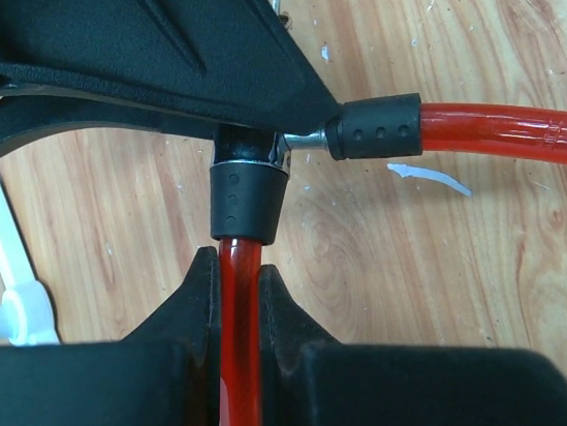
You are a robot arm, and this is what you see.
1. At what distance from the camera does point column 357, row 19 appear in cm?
18.9 centimetres
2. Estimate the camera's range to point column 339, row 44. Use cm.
19.5 centimetres
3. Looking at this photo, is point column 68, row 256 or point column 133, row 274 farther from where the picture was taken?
point column 68, row 256
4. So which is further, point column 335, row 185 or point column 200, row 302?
point column 335, row 185
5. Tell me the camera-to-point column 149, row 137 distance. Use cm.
28.4 centimetres
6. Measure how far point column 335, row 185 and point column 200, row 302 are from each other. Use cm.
11.2 centimetres
